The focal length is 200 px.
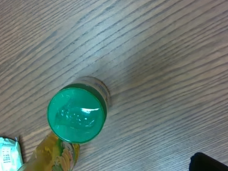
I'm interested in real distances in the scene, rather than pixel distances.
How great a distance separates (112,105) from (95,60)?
71 millimetres

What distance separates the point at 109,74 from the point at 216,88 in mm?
151

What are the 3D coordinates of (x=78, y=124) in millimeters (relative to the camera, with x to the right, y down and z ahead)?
(-39, 43, 210)

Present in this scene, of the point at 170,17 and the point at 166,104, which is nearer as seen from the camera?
the point at 170,17

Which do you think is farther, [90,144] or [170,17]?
[90,144]

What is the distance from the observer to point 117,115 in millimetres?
295

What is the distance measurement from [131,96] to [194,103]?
0.089m

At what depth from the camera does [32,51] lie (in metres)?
0.282

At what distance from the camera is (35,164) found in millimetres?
213

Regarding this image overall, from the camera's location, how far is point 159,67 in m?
0.280

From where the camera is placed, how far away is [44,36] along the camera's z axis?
278mm

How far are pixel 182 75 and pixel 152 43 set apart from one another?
0.207ft

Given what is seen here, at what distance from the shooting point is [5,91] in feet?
0.968

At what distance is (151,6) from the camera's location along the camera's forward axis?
26.6 cm

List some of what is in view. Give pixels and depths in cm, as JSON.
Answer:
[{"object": "green-lidded jar", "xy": [76, 115], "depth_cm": 20.8}]

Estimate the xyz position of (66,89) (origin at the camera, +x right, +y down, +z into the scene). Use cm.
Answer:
(-5.1, 0.5, 20.5)

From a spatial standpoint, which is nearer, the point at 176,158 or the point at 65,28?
the point at 65,28

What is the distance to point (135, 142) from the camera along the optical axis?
0.988 ft
